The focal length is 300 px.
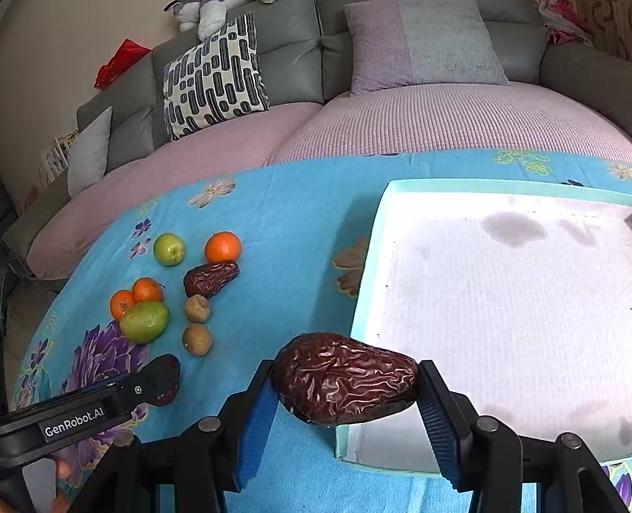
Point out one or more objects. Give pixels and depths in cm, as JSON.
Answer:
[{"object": "cloth", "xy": [223, 377], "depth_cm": 19.3}, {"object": "box", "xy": [371, 257], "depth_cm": 19.6}, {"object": "held date", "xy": [345, 378], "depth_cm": 9.5}]

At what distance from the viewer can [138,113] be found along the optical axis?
3.677ft

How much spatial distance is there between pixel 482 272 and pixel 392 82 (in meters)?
0.629

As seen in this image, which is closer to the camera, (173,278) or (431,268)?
(431,268)

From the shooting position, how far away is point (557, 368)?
4.89 inches

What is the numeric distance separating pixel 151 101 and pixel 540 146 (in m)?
1.450

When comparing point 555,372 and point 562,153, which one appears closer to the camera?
point 555,372

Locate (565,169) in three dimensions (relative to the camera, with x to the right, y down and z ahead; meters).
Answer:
(0.297, -0.119, 0.261)

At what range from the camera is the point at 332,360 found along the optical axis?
0.325 ft

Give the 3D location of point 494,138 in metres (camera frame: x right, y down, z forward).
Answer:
(0.255, -0.182, 0.361)

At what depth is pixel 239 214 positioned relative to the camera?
0.360 metres

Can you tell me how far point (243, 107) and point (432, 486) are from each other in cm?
94.1

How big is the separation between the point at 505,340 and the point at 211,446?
0.549ft

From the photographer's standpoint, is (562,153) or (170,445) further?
(562,153)

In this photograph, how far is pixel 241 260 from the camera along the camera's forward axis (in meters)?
0.292

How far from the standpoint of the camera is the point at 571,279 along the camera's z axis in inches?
6.37

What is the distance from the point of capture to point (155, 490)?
0.185 ft

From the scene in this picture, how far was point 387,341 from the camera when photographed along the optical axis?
178mm
